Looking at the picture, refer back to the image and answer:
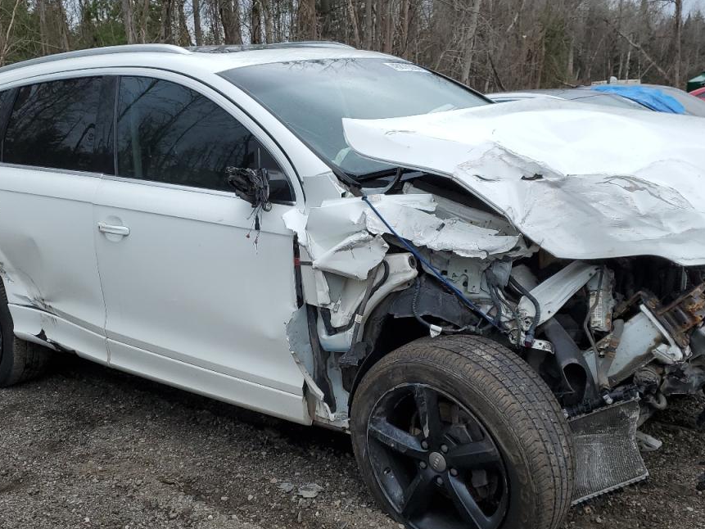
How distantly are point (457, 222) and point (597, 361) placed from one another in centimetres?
72

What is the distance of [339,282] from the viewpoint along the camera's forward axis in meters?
3.12

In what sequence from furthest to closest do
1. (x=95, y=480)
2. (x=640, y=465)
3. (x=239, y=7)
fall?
1. (x=239, y=7)
2. (x=95, y=480)
3. (x=640, y=465)

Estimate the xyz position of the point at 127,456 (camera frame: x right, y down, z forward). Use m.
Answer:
(-1.09, 0.93, 3.97)

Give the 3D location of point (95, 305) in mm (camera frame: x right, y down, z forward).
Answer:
(-1269, 202, 4094)

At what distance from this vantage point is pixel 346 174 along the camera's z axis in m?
3.25

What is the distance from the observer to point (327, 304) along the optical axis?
3.14 m

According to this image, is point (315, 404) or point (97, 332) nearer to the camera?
point (315, 404)

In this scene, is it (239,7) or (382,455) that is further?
(239,7)

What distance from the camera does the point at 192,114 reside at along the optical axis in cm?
366

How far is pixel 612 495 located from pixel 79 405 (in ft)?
9.62

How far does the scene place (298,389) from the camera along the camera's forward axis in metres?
3.34

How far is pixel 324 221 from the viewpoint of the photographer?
3.05 meters

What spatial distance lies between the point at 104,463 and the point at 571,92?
7184 millimetres

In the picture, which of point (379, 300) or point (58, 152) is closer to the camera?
point (379, 300)

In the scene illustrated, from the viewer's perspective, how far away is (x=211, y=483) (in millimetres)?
3647

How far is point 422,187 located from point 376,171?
0.25 meters

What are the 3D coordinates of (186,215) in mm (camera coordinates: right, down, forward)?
(-706, -205, 3537)

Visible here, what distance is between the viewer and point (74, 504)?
3533mm

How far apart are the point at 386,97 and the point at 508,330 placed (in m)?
1.53

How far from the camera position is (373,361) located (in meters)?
3.32

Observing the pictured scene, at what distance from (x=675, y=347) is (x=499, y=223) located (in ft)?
2.41

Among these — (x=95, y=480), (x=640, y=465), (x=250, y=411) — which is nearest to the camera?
(x=640, y=465)
